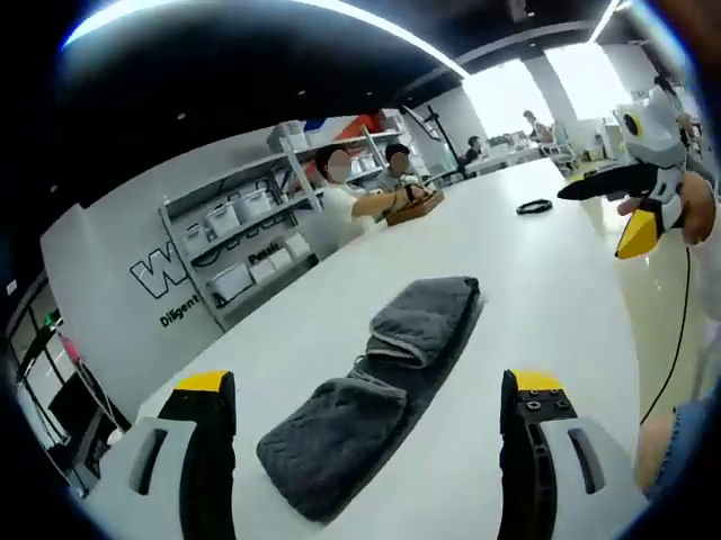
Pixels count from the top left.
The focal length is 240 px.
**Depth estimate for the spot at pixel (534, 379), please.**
Approximately 0.08 m

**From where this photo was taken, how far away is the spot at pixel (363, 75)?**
Approximately 2.82 m

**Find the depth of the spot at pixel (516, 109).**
Approximately 3.60 m

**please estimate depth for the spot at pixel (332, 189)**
Approximately 1.50 m

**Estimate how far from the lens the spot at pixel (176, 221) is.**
Approximately 1.96 m

